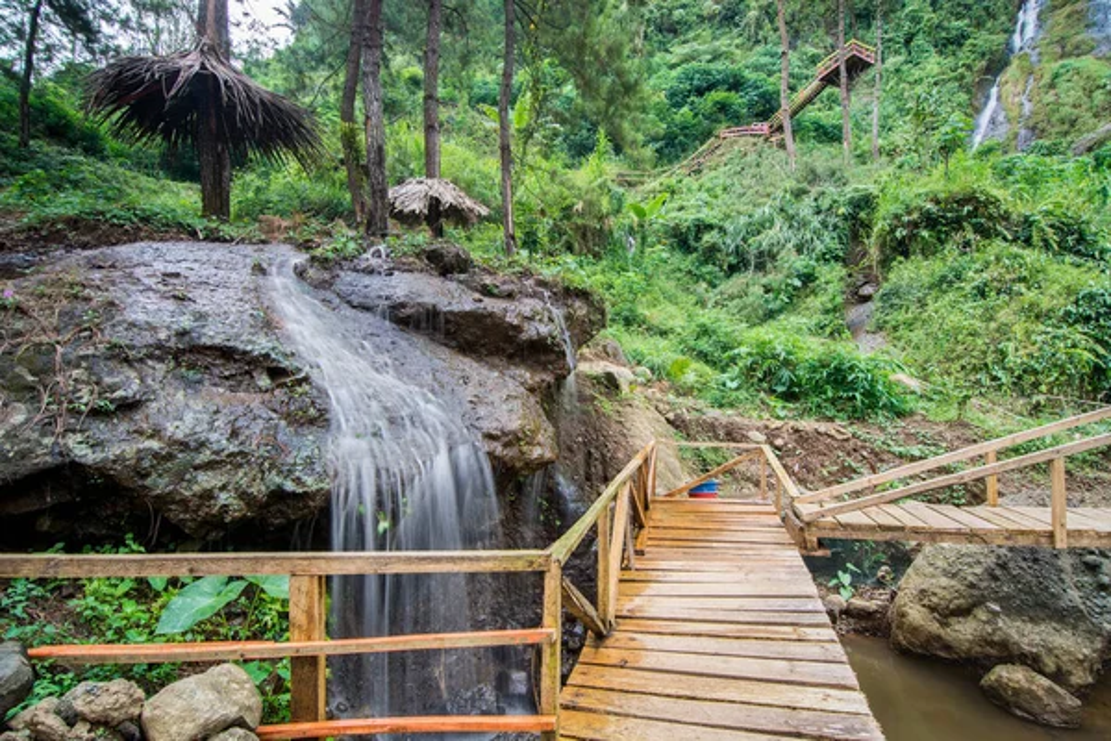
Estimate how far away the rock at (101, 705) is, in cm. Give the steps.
Endpoints: (58, 706), (145, 699)
Real size ≈ 32.2 cm
Size in the image = sqrt((145 - 58)^2 + (706 - 699)^2) = 87 px
Focal length ≈ 520 px
Depth = focal length * real size / size in the image = 520 * 32.2 / 87 = 192.5 cm
